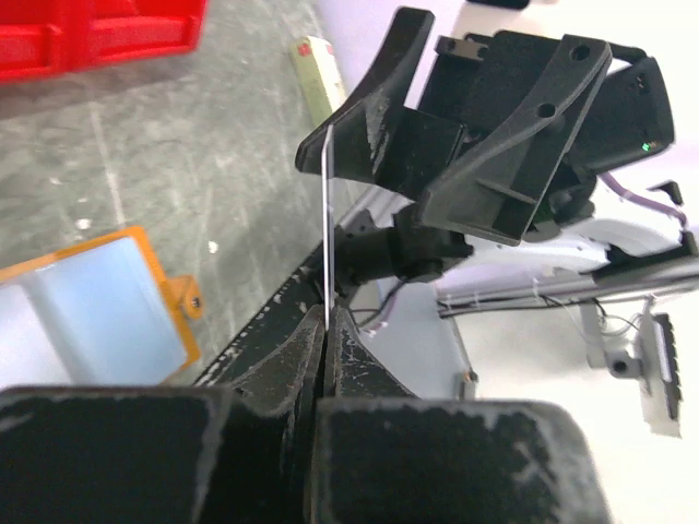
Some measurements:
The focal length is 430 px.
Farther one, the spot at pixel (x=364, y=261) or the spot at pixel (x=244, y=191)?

The spot at pixel (x=364, y=261).

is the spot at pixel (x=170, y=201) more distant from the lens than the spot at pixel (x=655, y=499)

No.

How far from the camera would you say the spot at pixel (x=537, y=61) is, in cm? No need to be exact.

21 cm.

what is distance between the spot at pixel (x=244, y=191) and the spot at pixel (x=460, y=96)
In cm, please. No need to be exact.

23 cm.

